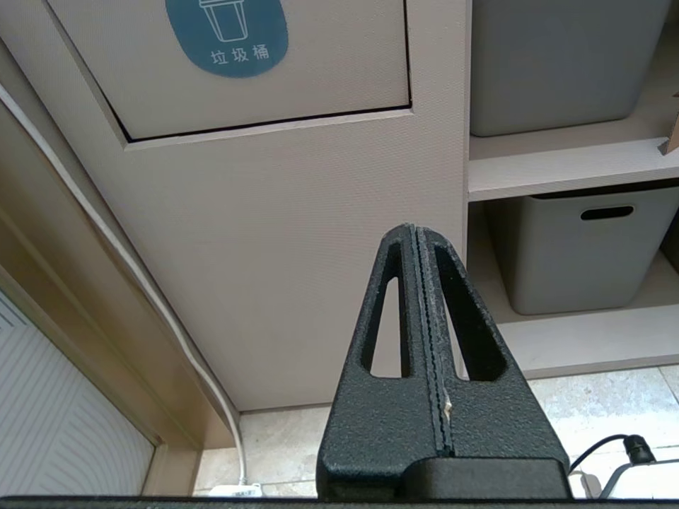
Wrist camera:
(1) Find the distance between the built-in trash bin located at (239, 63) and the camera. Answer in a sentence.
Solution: The camera is separated from the built-in trash bin located at (239, 63) by 44.6 cm.
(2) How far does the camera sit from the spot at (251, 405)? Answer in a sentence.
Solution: The camera sees the spot at (251, 405) at a depth of 83.2 cm.
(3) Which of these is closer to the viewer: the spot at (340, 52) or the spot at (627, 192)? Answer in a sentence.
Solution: Of the spot at (340, 52) and the spot at (627, 192), the camera is closer to the spot at (340, 52).
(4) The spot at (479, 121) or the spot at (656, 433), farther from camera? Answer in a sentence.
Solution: Ranking the spot at (479, 121) and the spot at (656, 433) by depth, the farther comes out as the spot at (656, 433).
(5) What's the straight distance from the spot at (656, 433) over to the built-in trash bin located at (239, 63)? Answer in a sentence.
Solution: The real-world distance between the spot at (656, 433) and the built-in trash bin located at (239, 63) is approximately 81.4 cm.
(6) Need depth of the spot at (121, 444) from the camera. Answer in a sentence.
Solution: The spot at (121, 444) appears at a camera distance of 66.9 cm.
